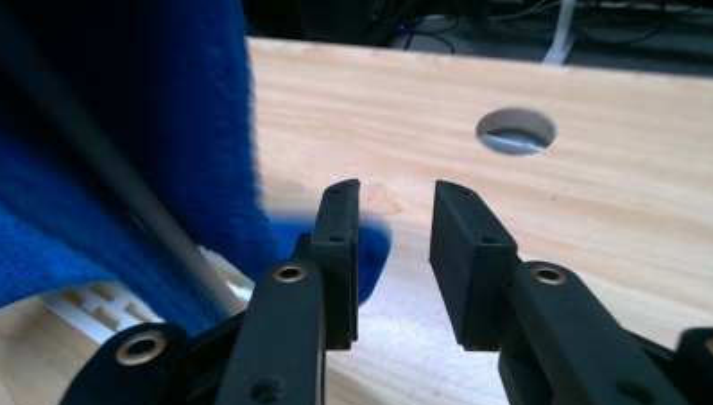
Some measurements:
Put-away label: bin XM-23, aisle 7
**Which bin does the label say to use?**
Bin XM-23

**Is the point at (79, 309) further away from the camera than the spot at (395, 31)? Reply YES or NO.**
NO

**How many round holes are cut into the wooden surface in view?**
There is one round hole in view.

**Tell me the distance from the viewpoint to the spot at (402, 97). Use cm.**
~30.4 cm

**Which is the more faraway one, the spot at (47, 325) or the spot at (649, 9)?**
the spot at (649, 9)

**Please estimate how far the spot at (649, 9) lies from the point at (79, 309). Use cm.**
~198.1 cm

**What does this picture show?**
A black two-fingered gripper is held over a light wooden surface, with blue fabric and part of a white slotted object on the left.

